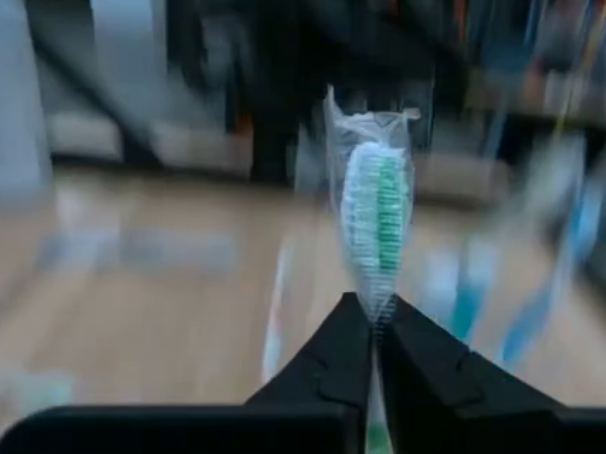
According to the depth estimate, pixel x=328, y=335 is 8.0 cm from the camera.
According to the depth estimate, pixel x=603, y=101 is 207.1 cm from the camera.
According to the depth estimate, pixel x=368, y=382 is 7.1 cm from the camera.
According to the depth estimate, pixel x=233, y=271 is 45.9 cm from the camera.
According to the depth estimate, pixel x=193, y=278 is 44.3 cm from the camera.
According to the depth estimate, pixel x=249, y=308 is 41.1 cm from the camera.
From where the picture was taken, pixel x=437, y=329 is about 8.2 cm away.
